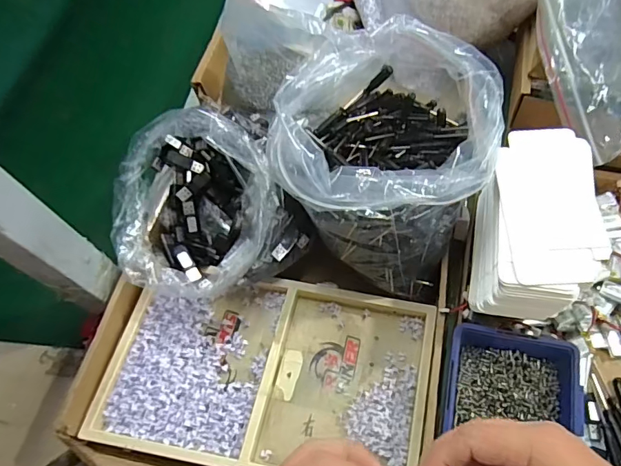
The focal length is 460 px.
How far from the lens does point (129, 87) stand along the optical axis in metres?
0.762

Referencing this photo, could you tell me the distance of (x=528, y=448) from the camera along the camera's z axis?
0.225 m

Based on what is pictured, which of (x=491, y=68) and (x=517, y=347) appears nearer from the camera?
(x=491, y=68)

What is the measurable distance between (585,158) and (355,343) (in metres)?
0.311

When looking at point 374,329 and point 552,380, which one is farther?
point 374,329

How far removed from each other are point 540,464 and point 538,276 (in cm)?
20.2

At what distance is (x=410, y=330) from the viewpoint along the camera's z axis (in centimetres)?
50.0

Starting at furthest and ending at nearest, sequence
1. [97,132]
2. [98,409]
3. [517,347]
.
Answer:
[97,132] > [98,409] > [517,347]

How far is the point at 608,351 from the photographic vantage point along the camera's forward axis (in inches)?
18.13

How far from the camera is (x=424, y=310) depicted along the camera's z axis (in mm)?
499

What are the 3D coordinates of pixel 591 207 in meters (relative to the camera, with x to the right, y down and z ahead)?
(0.270, -0.024, 0.410)

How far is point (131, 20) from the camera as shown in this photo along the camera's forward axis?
851 millimetres

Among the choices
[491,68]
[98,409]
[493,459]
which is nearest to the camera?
[493,459]

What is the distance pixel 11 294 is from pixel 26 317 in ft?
0.109

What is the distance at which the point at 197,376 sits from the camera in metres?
0.502

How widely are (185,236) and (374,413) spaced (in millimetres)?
297

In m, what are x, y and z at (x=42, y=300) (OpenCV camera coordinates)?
(-0.316, 0.082, 0.599)

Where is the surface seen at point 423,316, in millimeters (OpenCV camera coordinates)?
(128, 94, 501)

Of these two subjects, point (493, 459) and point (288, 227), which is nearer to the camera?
point (493, 459)

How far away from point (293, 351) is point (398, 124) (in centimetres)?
28.6

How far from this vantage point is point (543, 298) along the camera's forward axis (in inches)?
15.26

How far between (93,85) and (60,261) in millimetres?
419

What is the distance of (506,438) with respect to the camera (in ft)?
0.761
